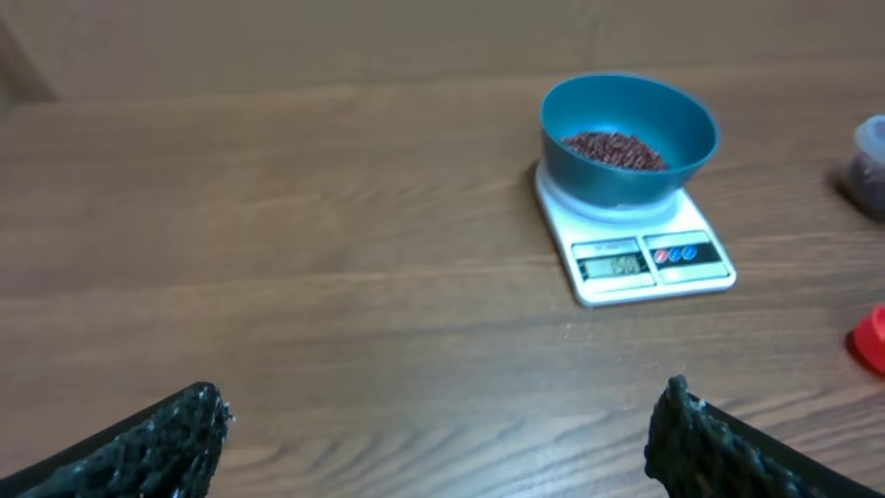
Q1. What's the bowl seen at (628, 104)'s width?
Options: 0.326 metres | 0.081 metres | 0.162 metres | 0.654 metres
A1. 0.162 metres

Q2. The scale seen at (643, 253) or the bowl seen at (628, 104), which one's closer?
Options: the scale | the bowl
A2. the scale

